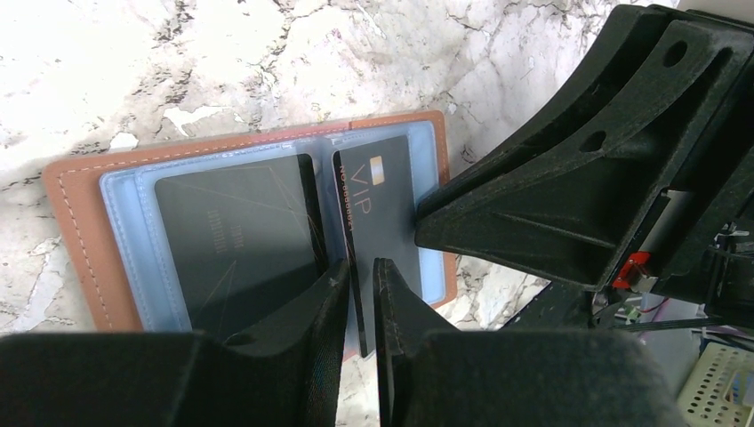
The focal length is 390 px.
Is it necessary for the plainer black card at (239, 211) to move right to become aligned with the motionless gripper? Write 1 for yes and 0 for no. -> 1
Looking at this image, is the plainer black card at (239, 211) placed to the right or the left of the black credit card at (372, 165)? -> left
